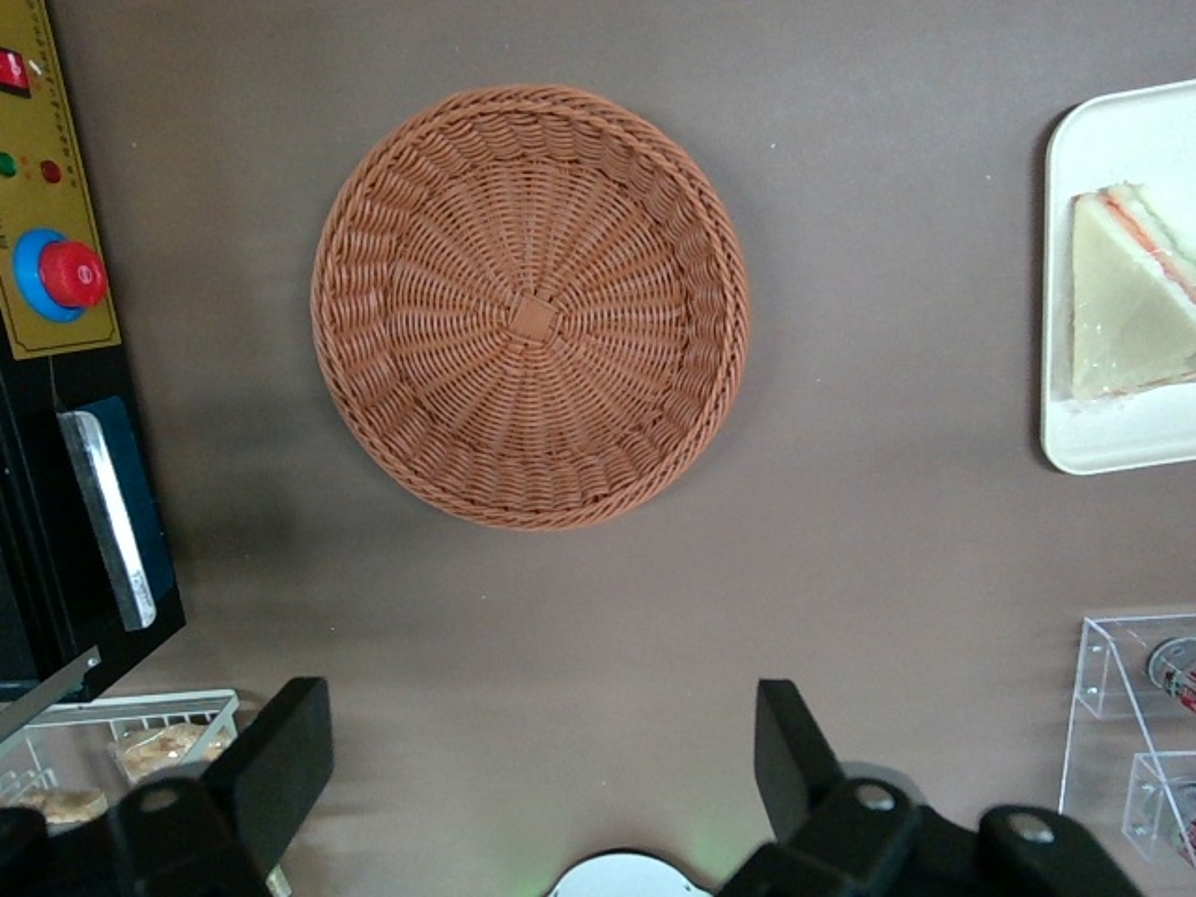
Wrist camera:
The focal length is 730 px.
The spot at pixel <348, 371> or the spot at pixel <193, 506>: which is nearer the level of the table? the spot at pixel <193, 506>
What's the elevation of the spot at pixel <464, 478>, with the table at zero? 3.3 centimeters
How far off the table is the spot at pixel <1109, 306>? 1.8 centimeters
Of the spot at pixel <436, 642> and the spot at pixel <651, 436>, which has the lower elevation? the spot at pixel <436, 642>
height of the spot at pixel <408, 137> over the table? 5.1 centimeters
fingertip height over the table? 40.0 centimeters
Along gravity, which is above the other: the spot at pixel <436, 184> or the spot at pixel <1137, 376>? the spot at pixel <1137, 376>
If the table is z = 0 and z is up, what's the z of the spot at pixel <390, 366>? 1.7 centimeters
